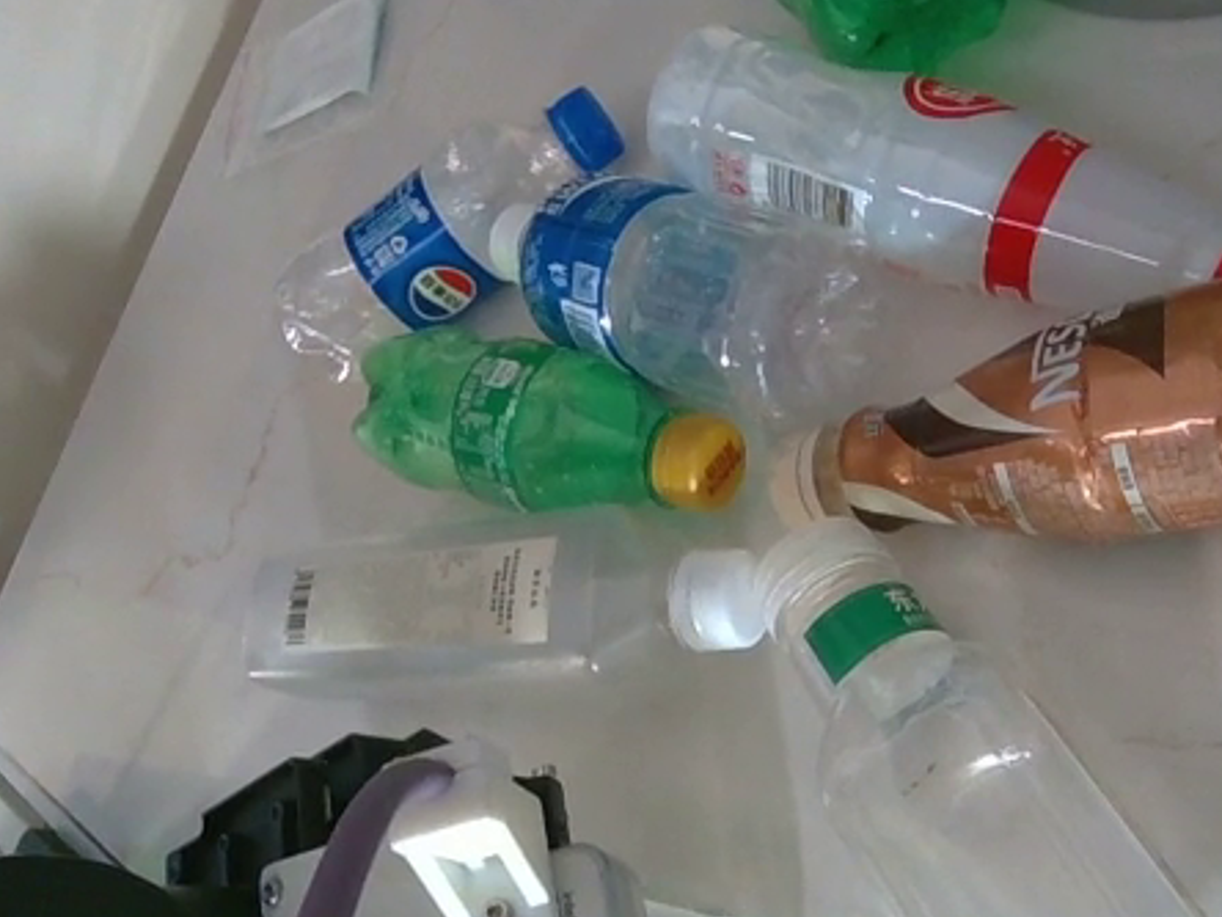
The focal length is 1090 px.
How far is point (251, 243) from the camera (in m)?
0.588
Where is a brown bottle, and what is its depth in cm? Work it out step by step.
Pixel: (1132, 422)
Edge pixels: (1097, 315), (1138, 534)
Span in pixels = sqrt((1138 - 1097)^2 + (534 - 315)^2) = 223 px
Actual span: about 5.3 cm
Distance = focal length * actual span / span in pixels = 1090 * 5.3 / 223 = 25.9 cm
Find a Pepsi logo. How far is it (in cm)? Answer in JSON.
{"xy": [444, 293], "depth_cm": 43.3}
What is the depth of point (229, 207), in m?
0.612
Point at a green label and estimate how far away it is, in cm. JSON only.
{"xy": [868, 629], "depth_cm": 28.1}
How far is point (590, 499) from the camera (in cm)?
34.8
